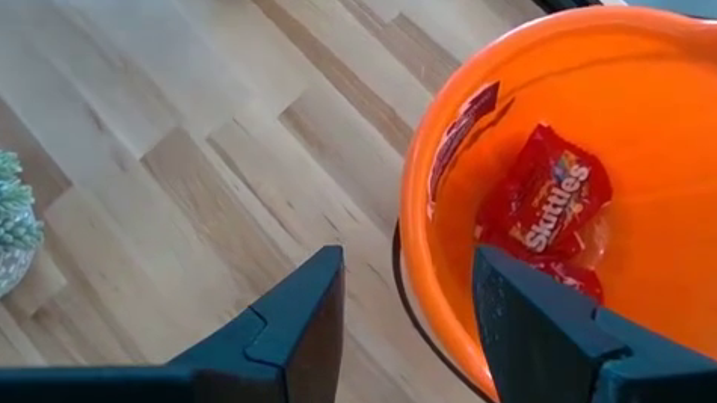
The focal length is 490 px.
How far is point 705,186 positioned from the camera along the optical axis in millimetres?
231

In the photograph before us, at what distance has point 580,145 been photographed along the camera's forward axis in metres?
0.287

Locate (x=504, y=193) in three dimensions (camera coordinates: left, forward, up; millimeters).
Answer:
(-91, 302, 5)

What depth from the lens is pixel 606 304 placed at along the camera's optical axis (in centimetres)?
28.1

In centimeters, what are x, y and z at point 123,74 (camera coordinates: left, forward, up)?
(16.7, 34.5, 9.0)

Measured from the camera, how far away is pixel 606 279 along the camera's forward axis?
0.290 metres

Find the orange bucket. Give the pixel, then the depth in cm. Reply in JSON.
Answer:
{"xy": [661, 107], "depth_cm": 22.3}

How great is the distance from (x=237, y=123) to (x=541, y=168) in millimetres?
202

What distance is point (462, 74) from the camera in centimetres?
19.2

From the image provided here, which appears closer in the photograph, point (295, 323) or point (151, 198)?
point (295, 323)

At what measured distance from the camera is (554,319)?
0.071 metres

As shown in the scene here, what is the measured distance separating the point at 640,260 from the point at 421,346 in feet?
0.458

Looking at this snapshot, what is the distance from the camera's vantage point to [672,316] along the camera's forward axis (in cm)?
23.4

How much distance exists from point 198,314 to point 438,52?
23.9cm

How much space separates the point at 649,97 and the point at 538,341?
197 millimetres

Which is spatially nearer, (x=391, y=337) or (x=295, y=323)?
(x=295, y=323)

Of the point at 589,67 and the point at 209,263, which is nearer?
the point at 589,67

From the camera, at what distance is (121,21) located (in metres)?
0.349
